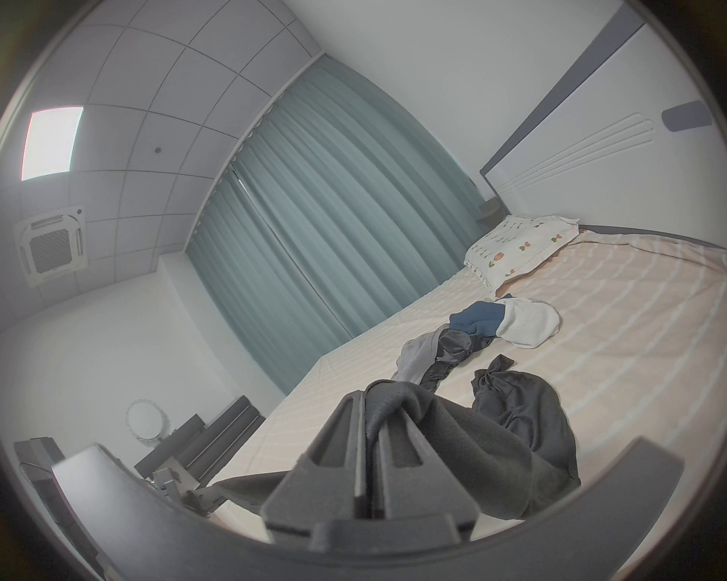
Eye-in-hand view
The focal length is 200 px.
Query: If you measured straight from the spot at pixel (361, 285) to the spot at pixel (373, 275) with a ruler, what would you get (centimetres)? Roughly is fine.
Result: 15 centimetres
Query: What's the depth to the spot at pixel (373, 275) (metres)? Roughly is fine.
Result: 1.74 metres
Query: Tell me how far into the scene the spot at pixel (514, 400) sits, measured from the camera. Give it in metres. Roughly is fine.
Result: 0.27 metres
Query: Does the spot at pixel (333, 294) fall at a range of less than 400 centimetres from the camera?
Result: Yes
